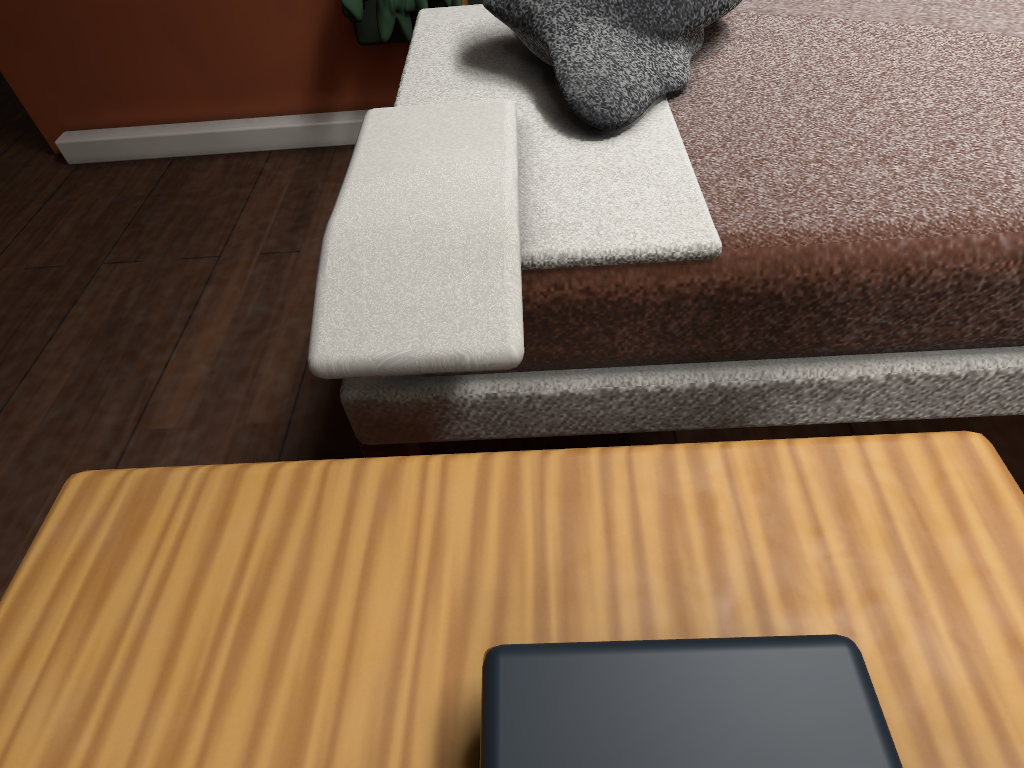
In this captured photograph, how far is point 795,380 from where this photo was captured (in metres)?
0.792

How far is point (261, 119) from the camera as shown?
2397 millimetres

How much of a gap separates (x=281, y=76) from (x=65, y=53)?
755 millimetres

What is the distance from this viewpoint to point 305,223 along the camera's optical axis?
6.837 feet

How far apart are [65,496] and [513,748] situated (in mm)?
395

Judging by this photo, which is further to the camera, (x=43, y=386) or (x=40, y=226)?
(x=40, y=226)

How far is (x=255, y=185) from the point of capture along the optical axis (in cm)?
226.9

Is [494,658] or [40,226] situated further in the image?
[40,226]

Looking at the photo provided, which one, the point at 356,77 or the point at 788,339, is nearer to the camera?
the point at 788,339

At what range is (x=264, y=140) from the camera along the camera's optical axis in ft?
7.853

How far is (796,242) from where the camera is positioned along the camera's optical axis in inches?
27.38

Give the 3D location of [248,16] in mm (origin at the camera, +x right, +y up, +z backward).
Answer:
(-909, 1267, -2151)

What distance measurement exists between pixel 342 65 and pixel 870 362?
2155mm

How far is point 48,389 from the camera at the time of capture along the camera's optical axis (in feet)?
5.415

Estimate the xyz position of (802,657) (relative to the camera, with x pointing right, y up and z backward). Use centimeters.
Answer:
(13.4, -12.6, -28.7)

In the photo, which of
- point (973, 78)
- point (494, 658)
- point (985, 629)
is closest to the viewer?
point (494, 658)

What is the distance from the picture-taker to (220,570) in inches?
16.48

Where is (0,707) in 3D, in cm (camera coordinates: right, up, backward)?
(-30.3, -19.2, -37.0)

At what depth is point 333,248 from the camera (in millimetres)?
668

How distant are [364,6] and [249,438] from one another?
4.542 ft

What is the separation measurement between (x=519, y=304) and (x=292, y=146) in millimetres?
2143

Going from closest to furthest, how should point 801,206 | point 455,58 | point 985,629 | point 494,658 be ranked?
point 494,658 < point 985,629 < point 801,206 < point 455,58

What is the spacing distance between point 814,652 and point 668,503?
15.0cm
